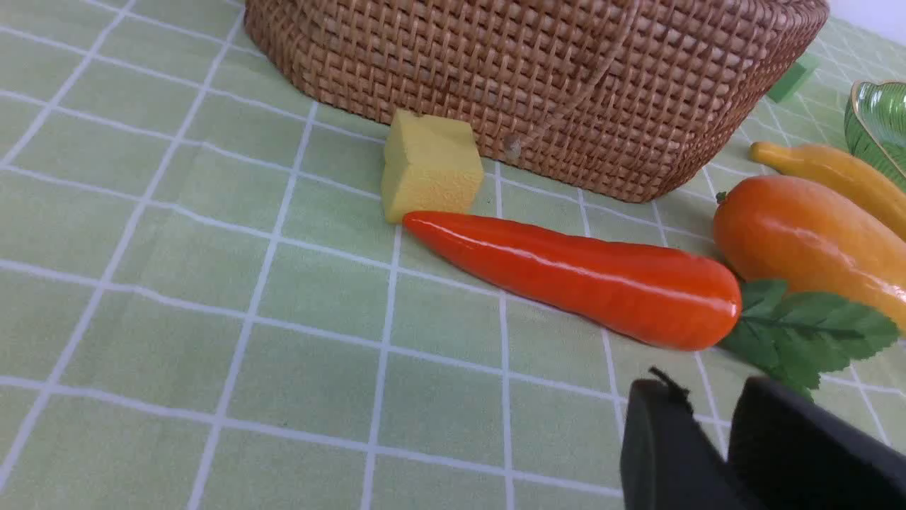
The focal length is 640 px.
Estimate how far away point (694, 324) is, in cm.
25.7
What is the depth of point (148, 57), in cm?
29.1
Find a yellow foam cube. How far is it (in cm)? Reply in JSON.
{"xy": [432, 160], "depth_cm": 25.6}
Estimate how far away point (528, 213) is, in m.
0.310
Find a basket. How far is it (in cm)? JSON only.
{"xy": [605, 91], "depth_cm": 29.0}
